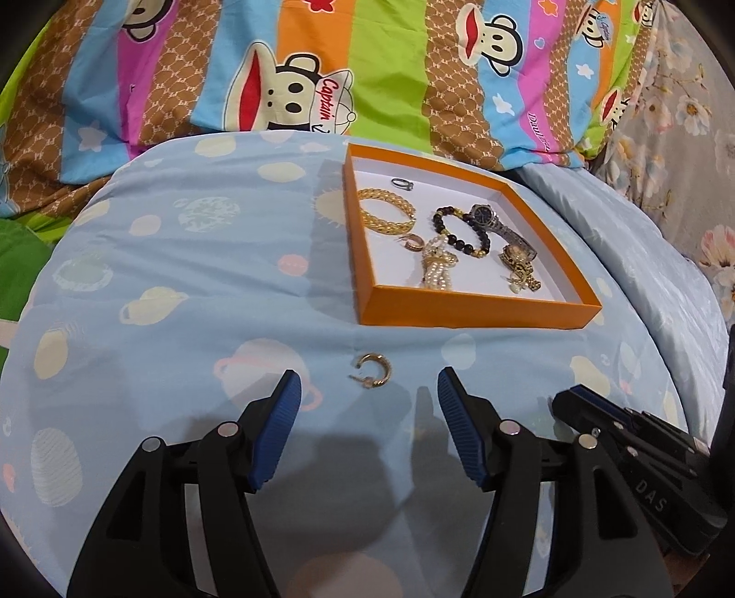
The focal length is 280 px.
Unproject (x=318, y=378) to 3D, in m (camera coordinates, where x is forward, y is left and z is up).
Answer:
(0.129, 0.023, -0.038)

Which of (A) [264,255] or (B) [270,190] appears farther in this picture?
(B) [270,190]

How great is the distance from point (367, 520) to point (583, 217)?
494mm

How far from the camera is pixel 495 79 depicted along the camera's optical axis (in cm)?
44.4

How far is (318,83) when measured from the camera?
362 mm

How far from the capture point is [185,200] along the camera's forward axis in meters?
0.191

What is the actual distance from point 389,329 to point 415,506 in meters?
0.093

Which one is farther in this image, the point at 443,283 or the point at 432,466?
the point at 443,283

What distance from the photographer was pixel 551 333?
0.609 feet

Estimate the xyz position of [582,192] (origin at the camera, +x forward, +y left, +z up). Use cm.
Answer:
(44.8, -46.6, 23.0)

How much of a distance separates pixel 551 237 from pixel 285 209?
0.840 feet

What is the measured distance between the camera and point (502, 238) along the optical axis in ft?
0.872

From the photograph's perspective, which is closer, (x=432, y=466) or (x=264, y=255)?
(x=432, y=466)

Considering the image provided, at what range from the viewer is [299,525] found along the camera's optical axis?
8.3 centimetres

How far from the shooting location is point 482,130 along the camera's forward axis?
436 millimetres

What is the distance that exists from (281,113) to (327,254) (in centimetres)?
31.1

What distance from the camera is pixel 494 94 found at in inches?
17.78

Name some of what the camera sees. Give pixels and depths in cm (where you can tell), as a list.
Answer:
- gold hoop earring (375, 370)
- floral cloth (689, 161)
- orange tray (478, 307): 15.1 cm
- striped cartoon-monkey quilt (285, 83): 32.2 cm
- gold bracelet (386, 209)
